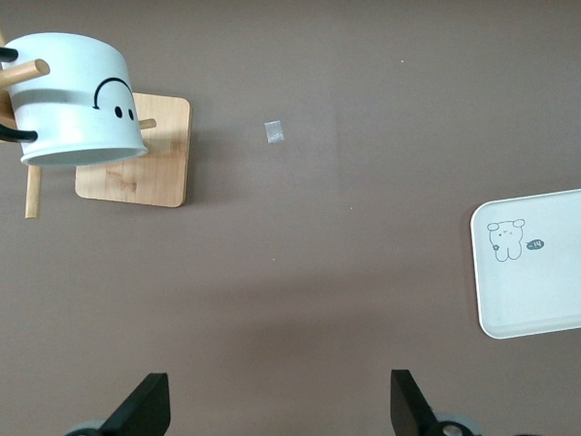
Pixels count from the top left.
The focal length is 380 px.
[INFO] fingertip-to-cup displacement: Left by 160 millimetres / up by 144 millimetres / forward by 124 millimetres
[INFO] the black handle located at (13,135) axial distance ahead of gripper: 102 millimetres
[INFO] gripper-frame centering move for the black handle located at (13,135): Left by 190 millimetres / up by 123 millimetres
